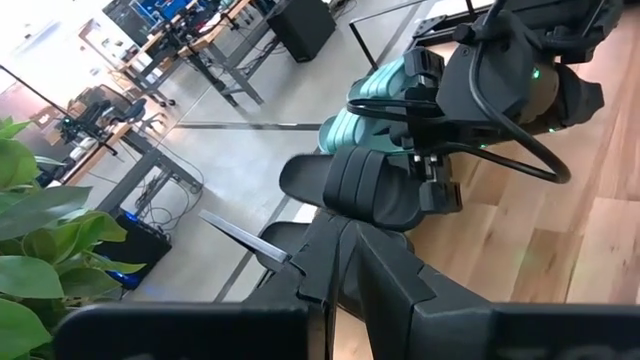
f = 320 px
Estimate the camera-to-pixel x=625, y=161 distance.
0.4 m
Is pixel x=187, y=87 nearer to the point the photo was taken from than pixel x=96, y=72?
no
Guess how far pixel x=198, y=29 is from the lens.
3.5 m
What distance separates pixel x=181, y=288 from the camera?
2.3 m
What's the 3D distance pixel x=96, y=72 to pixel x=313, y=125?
2.6 m
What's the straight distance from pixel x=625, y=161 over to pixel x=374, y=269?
0.4 m
